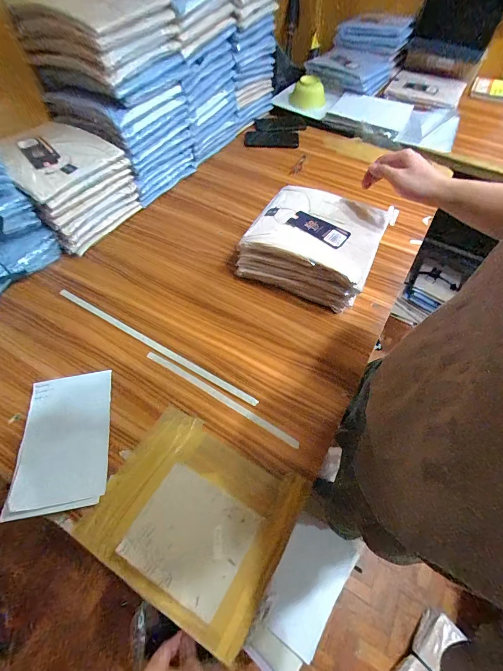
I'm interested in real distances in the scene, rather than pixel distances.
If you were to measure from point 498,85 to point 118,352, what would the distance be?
1642mm

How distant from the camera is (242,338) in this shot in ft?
2.001

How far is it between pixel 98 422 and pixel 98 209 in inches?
18.67

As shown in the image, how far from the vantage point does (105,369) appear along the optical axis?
56.7cm

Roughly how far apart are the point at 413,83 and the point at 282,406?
1.340 meters

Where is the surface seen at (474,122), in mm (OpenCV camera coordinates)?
(879, -835, 1145)

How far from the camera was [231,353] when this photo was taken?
592mm

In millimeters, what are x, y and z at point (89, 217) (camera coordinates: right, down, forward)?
(-356, -261, 700)

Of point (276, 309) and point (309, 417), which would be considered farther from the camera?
point (276, 309)

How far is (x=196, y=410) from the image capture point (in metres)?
0.533

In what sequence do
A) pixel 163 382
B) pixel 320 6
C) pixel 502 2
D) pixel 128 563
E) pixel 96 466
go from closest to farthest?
pixel 128 563 < pixel 96 466 < pixel 163 382 < pixel 502 2 < pixel 320 6

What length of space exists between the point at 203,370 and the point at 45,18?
2.295 ft

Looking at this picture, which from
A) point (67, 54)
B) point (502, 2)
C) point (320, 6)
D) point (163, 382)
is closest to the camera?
point (163, 382)

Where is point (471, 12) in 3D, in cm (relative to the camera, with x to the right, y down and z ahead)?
(79.9, -116.5, 105.0)

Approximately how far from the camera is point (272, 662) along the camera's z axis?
70.6cm

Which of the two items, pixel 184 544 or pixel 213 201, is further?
pixel 213 201

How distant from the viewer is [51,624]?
1053 millimetres

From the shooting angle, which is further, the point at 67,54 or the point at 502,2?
the point at 502,2

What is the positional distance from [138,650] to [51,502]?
3.346 ft

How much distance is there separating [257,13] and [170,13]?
38.1 cm

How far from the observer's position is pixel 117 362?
577 millimetres

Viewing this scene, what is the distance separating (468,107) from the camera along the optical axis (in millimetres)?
1127

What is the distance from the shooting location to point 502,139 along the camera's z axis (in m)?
1.130
